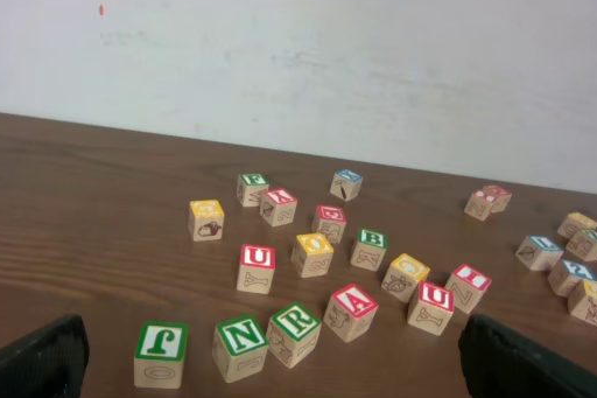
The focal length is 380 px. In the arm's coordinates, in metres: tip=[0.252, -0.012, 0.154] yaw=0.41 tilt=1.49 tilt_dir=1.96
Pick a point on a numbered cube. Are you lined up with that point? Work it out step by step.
Numbered cube: at (160, 348)
Where the gripper would land, going straight down: below the picture
Error right in the picture ≈ -0.046 m
Error up in the picture ≈ 0.095 m
Picture right, in the arm's axes = (cos(yaw), sin(yaw)) = (cos(0.41), sin(0.41)) = (0.917, 0.399)
Picture up, in the arm's axes = (-sin(yaw), cos(yaw)) = (-0.399, 0.917)
Move = error right × picture right + error up × picture up = -0.046 × (0.917, 0.399) + 0.095 × (-0.399, 0.917) = (-0.080, 0.069) m
Goal = tip + move = (0.252, -0.012) + (-0.080, 0.069) = (0.172, 0.057) m
Length of the move = √((-0.080)² + 0.069²) = 0.106 m
Lined up (within 0.02 m)? 0.106 ≥ 0.02, so no
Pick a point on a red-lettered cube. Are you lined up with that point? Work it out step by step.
Red-lettered cube: at (469, 283)
Where the gripper would land, going straight down: below the picture
Error right in the picture ≈ 0.214 m
Error up in the picture ≈ 0.201 m
Picture right, in the arm's axes = (cos(yaw), sin(yaw)) = (cos(0.41), sin(0.41)) = (0.917, 0.399)
Picture up, in the arm's axes = (-sin(yaw), cos(yaw)) = (-0.399, 0.917)
Move = error right × picture right + error up × picture up = 0.214 × (0.917, 0.399) + 0.201 × (-0.399, 0.917) = (0.116, 0.270) m
Goal = tip + move = (0.252, -0.012) + (0.116, 0.270) = (0.368, 0.258) m
Length of the move = √(0.116² + 0.270²) = 0.294 m
Lined up (within 0.02 m)? 0.294 ≥ 0.02, so no
